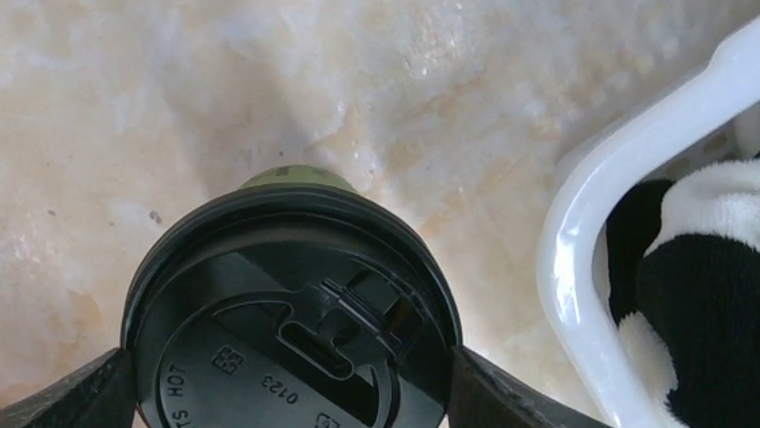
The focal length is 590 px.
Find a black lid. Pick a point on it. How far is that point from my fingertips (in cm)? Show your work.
Where the fingertips would meet: pixel (291, 358), depth ≈ 14.9 cm
Black lid: pixel (291, 331), depth ≈ 13.5 cm
Forward = object depth − fingertip depth = 13.5 − 14.9 = -1.4 cm
Right of the fingertips ≈ 0.1 cm
Down from the fingertips ≈ -0.8 cm
Distance = √(forward² + right² + down²) = √((-1.4)² + 0.1² + (-0.8)²) = 1.6 cm
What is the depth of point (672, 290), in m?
0.17
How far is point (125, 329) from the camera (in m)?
0.14
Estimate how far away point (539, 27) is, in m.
0.23
